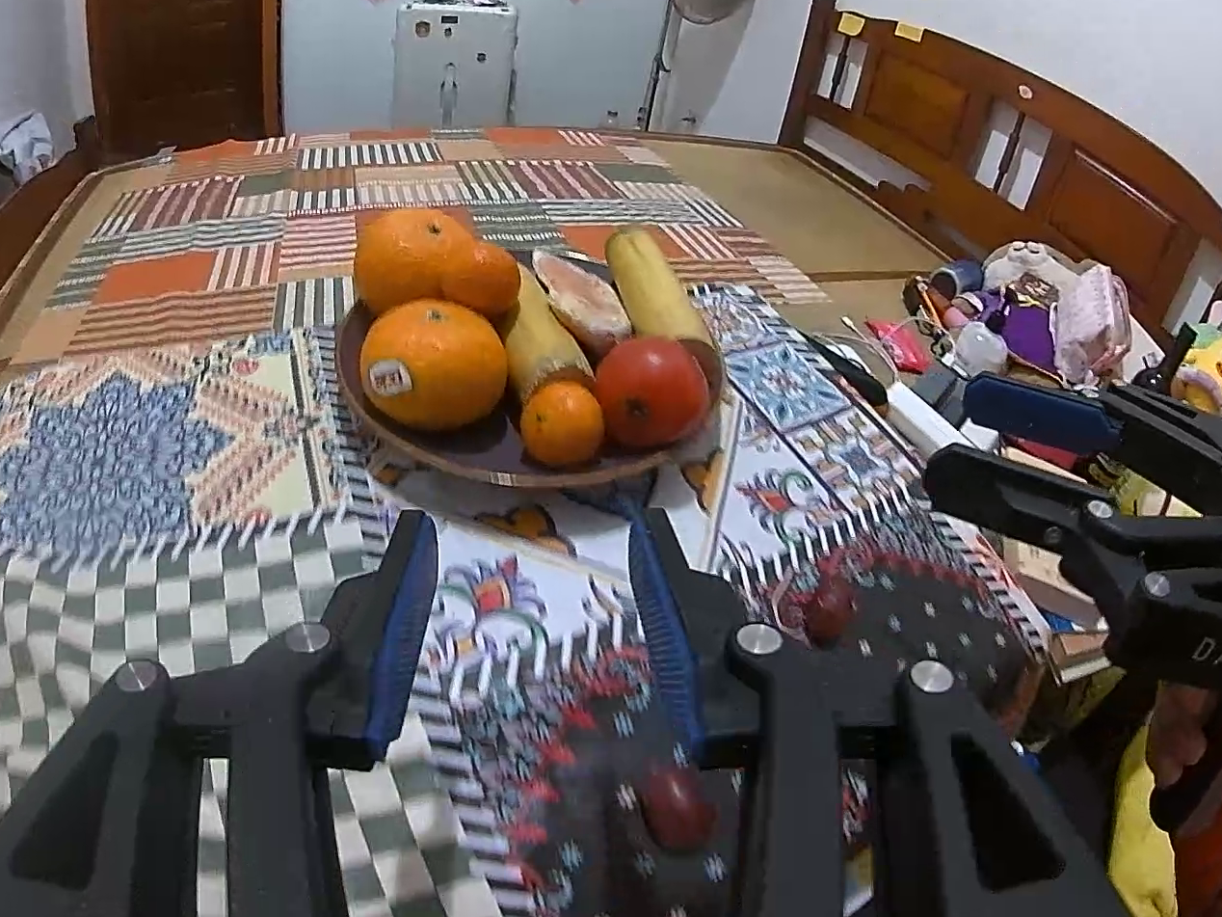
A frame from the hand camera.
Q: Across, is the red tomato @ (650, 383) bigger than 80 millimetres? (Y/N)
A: N
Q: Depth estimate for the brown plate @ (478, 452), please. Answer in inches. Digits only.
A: 9.7
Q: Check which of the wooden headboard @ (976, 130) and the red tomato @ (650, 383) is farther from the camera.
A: wooden headboard
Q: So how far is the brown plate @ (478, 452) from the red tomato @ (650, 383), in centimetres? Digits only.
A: 7.7
